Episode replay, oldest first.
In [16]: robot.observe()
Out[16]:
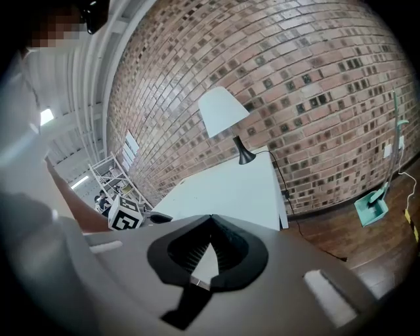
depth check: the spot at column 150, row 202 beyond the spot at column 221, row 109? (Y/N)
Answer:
Y
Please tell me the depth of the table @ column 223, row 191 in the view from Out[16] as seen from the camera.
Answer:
379 millimeters
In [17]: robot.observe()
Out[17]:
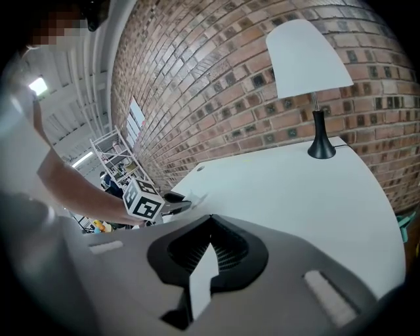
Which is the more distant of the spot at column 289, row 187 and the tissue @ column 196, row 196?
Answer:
The tissue @ column 196, row 196
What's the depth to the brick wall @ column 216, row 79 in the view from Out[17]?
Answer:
359 millimeters
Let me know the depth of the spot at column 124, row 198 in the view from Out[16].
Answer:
207 millimeters
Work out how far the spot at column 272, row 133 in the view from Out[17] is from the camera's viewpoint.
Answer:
380 millimeters
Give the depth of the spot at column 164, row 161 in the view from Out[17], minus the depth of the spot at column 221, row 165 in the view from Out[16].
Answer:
443 millimeters
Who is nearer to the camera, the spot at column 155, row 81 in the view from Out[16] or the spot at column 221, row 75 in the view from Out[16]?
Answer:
The spot at column 221, row 75 in the view from Out[16]
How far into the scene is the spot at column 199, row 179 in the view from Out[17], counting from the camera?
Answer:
510 millimeters
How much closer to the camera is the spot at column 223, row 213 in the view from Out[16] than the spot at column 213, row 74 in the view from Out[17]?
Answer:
77 millimeters
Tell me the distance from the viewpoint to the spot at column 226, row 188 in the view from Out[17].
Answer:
336 millimeters
